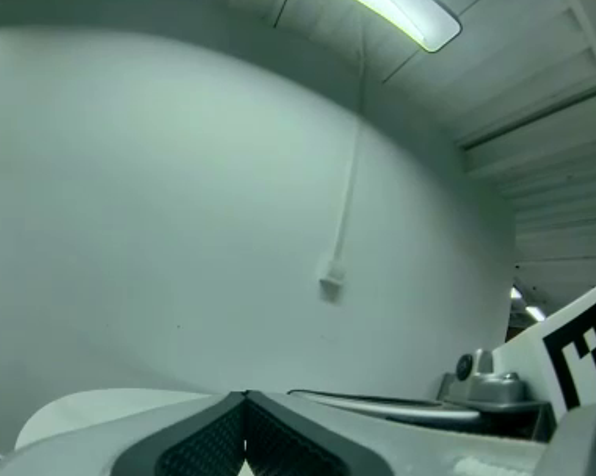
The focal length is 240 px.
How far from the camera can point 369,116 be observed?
1340mm

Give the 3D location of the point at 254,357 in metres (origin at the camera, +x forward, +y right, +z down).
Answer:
(0.804, -0.152, 0.451)

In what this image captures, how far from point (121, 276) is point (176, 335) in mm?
288

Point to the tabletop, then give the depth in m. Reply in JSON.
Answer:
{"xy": [90, 412], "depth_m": 0.326}

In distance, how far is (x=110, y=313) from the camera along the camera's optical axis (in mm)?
617

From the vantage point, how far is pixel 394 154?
1359 mm

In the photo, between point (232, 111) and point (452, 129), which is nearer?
point (232, 111)

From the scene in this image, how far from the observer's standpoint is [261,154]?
38.83 inches

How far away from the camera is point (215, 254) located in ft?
2.69

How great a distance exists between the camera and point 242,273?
2.785 ft

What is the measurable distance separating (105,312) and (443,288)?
1.70m

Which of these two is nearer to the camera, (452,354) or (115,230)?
(115,230)

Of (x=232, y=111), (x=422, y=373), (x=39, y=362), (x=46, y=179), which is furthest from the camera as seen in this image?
(x=422, y=373)

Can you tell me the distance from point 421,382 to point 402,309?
0.49 m

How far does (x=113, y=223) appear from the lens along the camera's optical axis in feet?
2.24

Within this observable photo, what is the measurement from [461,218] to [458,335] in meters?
0.79

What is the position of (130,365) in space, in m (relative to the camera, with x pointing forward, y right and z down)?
(0.607, -0.567, 0.433)

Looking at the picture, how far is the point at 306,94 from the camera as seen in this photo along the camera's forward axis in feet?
3.85
